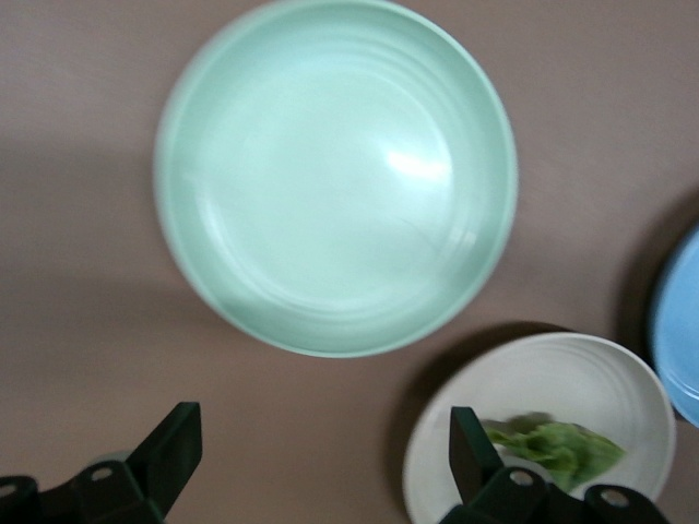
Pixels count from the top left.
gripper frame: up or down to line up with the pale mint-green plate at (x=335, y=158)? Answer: Up.
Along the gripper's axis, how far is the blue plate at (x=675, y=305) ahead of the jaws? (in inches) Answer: 5.1 inches.
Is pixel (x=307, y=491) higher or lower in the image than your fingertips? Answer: Lower.
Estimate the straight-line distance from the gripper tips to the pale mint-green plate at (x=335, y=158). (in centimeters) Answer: 15.1 centimeters.
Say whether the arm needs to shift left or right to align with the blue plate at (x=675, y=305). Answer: Right.
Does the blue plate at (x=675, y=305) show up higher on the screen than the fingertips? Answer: Yes.
